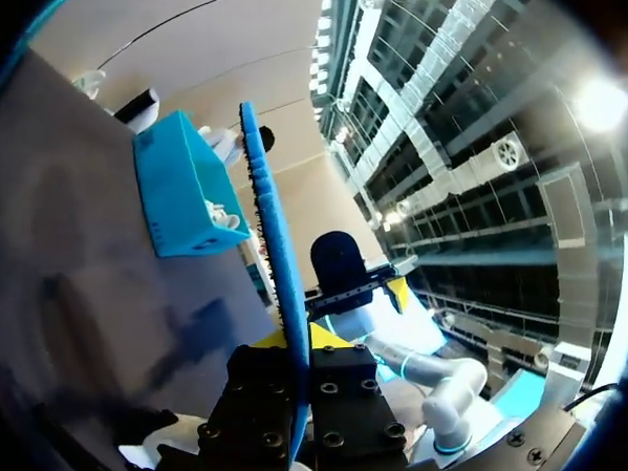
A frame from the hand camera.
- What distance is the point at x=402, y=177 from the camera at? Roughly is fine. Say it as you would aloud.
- Five hundred eighty-five centimetres.
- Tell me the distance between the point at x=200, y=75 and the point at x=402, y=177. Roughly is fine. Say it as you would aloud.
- Five hundred seventy-three centimetres.
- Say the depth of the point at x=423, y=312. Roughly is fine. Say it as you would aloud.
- One hundred seventy-three centimetres.
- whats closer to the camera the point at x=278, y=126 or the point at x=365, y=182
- The point at x=278, y=126.
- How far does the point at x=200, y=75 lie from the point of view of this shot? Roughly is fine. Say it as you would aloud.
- One hundred twenty-five centimetres.
